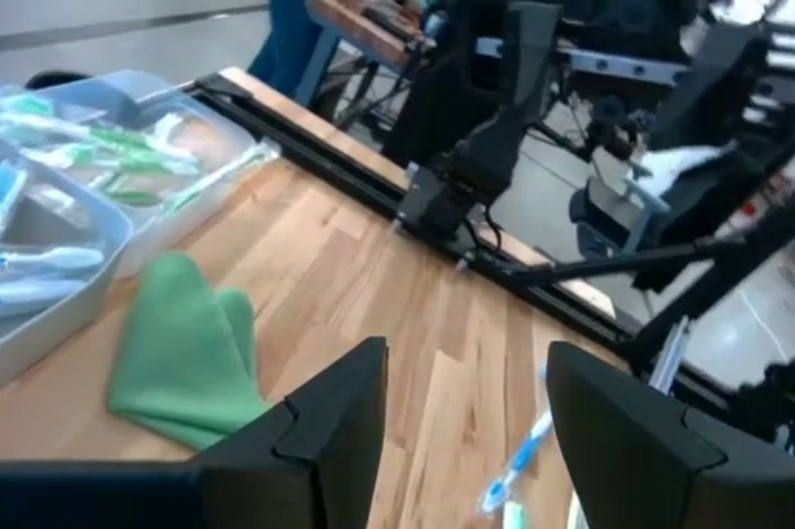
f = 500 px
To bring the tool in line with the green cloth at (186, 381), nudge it left.
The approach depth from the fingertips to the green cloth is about 21.7cm.
